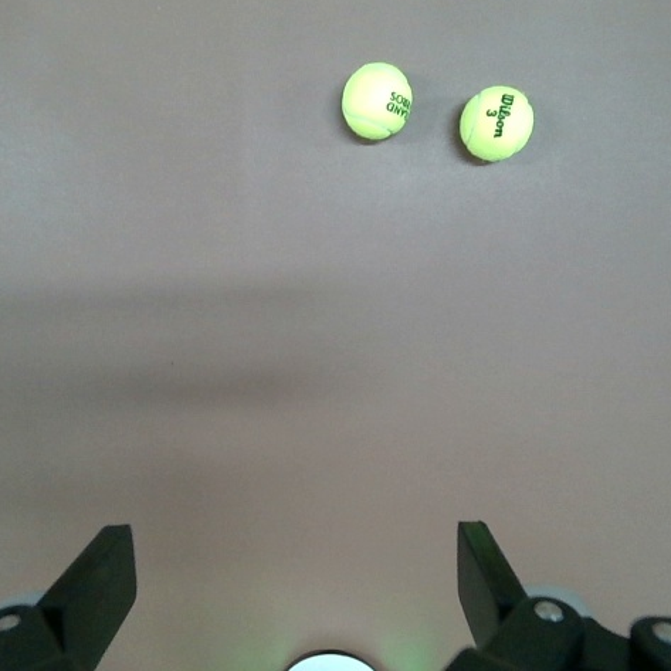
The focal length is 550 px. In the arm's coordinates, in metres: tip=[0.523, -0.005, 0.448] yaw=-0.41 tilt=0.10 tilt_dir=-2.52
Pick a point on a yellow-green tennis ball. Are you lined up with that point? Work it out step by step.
Yellow-green tennis ball: pixel (378, 90)
Going straight down, the gripper lands at: (340, 303)
Error right in the picture ≈ 0.037 m
Error up in the picture ≈ 0.208 m
Picture right, in the arm's axes = (cos(yaw), sin(yaw)) = (cos(-0.41), sin(-0.41)) = (0.917, -0.399)
Picture up, in the arm's axes = (-sin(yaw), cos(yaw)) = (0.399, 0.917)
Move = error right × picture right + error up × picture up = 0.037 × (0.917, -0.399) + 0.208 × (0.399, 0.917) = (0.117, 0.176) m
New position = tip + move = (0.523, -0.005) + (0.117, 0.176) = (0.640, 0.171) m
Length of the move = √(0.117² + 0.176²) = 0.211 m
Lined up (within 0.02 m)? 0.211 ≥ 0.02, so no
